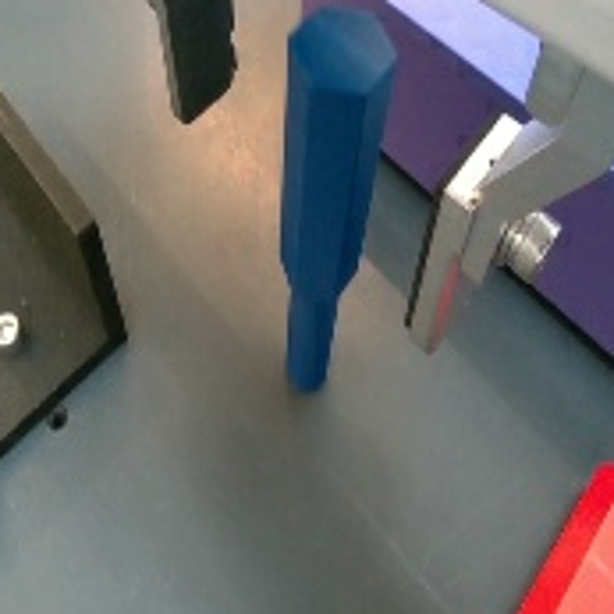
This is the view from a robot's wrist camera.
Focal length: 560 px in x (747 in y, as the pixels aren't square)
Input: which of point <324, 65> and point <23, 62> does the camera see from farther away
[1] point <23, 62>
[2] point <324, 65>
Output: [1]
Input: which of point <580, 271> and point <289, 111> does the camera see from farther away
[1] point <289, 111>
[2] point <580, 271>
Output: [2]
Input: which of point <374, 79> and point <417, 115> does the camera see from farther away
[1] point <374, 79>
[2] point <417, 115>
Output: [2]
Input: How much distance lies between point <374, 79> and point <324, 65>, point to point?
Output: 1.0 cm
